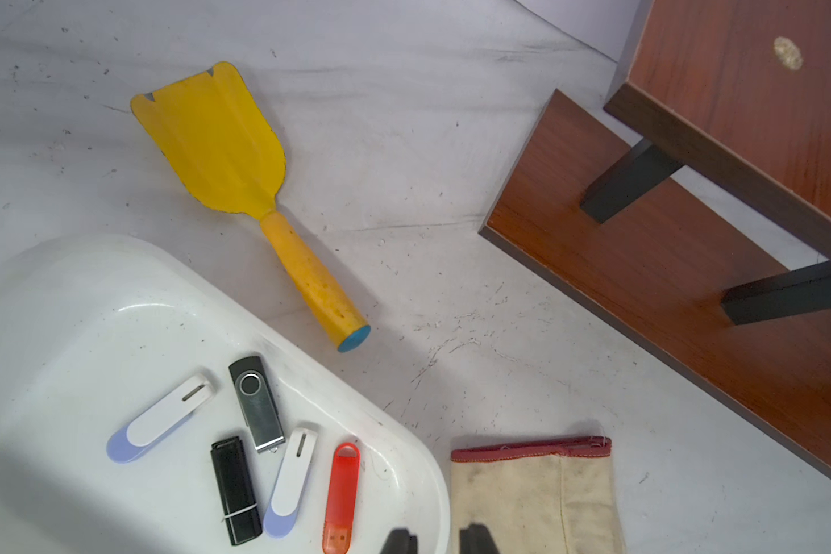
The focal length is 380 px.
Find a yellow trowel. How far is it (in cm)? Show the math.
Location: (202, 118)
Edges: (178, 81), (361, 342)
Apparent size = √((361 − 178)² + (342 − 81)²) = 319 px
True size ≈ 20.2 cm
Depth = focal length × true size ÷ apparent size = 380 × 20.2 ÷ 319 = 24.1 cm
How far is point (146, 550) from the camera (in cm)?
21.7
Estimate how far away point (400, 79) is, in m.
0.320
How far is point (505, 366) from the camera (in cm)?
29.7
